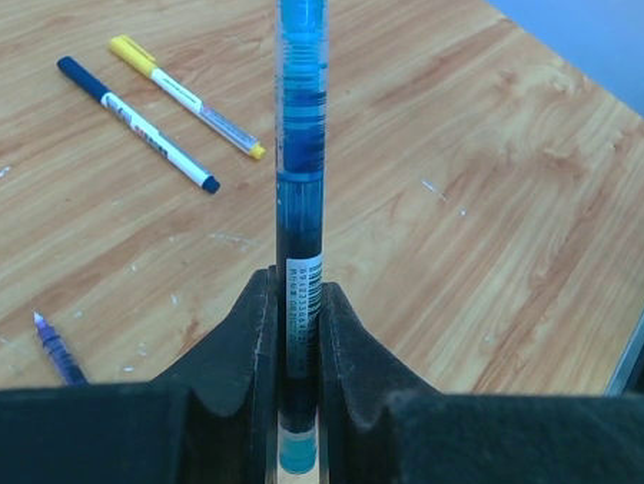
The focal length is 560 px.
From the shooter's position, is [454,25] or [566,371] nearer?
[566,371]

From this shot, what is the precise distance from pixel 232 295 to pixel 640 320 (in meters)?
0.301

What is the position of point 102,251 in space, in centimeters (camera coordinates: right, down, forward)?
(-12.4, 0.5, 31.2)

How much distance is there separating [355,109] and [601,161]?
0.788 ft

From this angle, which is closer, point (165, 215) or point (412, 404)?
point (412, 404)

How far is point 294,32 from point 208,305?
0.783 feet

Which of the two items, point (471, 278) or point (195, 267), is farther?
point (471, 278)

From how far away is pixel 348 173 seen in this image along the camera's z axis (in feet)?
1.327

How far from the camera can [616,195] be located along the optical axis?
492mm

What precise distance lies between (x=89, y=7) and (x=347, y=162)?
0.232m

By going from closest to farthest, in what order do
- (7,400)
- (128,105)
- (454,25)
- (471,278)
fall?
(7,400), (128,105), (471,278), (454,25)

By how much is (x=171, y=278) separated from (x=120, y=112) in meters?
0.123

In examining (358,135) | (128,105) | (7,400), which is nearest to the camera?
(7,400)

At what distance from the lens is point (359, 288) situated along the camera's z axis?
354mm

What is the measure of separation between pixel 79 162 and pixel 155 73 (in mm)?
91

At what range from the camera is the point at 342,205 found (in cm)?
38.7

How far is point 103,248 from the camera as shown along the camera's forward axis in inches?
12.32

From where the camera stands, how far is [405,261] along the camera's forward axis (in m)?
0.378

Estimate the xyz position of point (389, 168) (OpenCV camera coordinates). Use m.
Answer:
(0.051, -0.056, 0.422)

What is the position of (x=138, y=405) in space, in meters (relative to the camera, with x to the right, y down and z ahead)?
(-0.012, 0.011, 0.037)

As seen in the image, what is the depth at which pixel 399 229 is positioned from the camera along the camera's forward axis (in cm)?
39.0

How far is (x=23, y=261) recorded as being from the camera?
0.294 meters

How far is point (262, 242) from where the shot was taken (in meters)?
0.349
